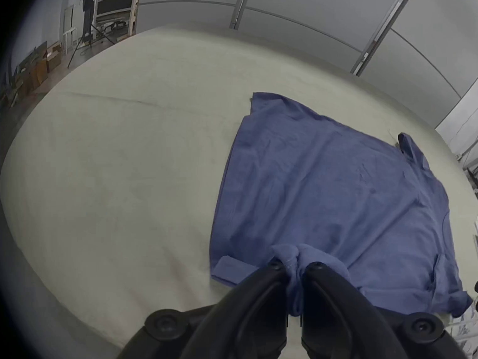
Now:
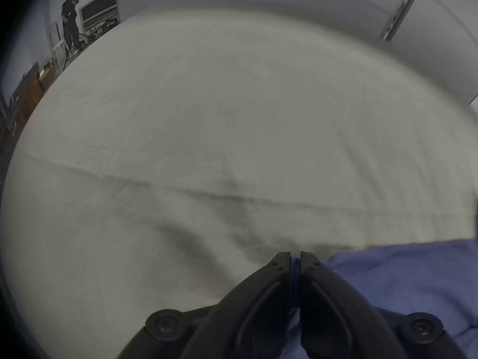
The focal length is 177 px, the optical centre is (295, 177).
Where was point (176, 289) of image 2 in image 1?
[177, 133]
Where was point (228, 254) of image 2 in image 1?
[218, 121]
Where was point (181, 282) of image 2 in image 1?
[182, 129]
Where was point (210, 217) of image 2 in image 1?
[210, 104]
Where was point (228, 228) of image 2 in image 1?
[221, 110]
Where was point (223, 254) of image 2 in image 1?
[215, 120]
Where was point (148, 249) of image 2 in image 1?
[161, 113]
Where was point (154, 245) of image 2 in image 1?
[166, 111]
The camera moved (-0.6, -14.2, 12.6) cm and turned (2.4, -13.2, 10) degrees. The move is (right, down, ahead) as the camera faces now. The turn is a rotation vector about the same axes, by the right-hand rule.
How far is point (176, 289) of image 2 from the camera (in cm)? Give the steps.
Match in image 1: (177, 133)
Lens distortion: too large to triangulate
Estimated depth ≈ 13.1 cm
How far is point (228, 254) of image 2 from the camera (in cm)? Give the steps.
Match in image 1: (218, 121)
Lens distortion: too large to triangulate
Estimated depth ≈ 16.5 cm
